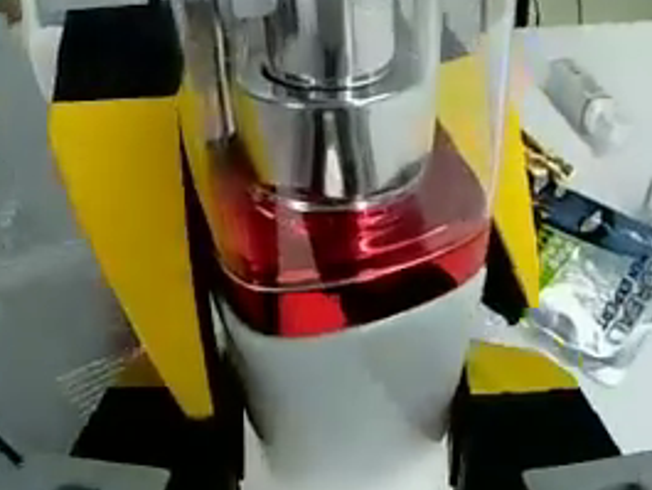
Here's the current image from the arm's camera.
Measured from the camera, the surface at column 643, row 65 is 469 millimeters away.
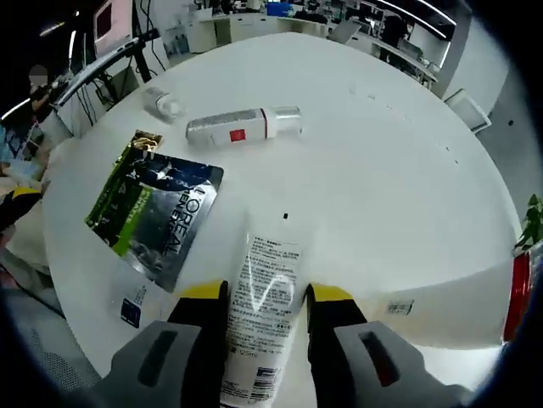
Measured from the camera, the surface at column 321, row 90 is 252 millimeters away.
